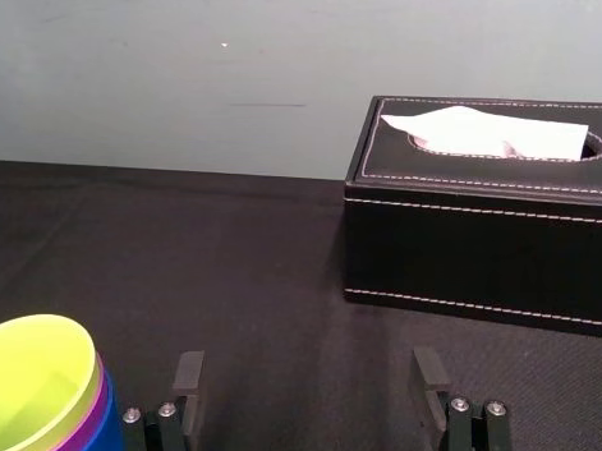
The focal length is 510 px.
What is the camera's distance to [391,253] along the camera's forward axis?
0.310 m

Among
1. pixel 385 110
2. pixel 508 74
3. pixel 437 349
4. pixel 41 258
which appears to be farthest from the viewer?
pixel 508 74

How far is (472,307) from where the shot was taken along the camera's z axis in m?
0.322

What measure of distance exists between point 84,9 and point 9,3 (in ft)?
0.430

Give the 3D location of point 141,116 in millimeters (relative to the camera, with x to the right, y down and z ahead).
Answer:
(-257, -175, 789)

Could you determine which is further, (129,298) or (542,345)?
(129,298)

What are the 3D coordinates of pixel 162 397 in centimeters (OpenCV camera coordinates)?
(-8.1, 10.1, 29.4)

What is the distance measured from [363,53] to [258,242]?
1.178ft

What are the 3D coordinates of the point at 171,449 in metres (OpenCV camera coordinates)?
(-0.037, 0.064, 0.143)

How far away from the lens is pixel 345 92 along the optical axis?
0.687m

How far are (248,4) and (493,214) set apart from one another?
0.494 metres

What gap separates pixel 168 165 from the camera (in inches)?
32.97

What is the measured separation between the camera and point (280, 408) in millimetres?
286

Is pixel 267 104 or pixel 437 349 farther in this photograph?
pixel 267 104

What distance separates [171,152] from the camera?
818mm

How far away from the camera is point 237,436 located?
0.898 ft

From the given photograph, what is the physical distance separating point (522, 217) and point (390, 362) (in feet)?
0.368

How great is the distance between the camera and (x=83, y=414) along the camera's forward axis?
7.02 inches

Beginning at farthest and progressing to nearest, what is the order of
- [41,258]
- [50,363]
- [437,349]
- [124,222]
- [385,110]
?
[124,222], [41,258], [385,110], [437,349], [50,363]

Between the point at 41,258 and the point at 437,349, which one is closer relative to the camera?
the point at 437,349

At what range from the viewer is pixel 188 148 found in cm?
80.6

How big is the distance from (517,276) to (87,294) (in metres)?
0.292

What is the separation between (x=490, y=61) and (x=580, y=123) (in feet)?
1.075
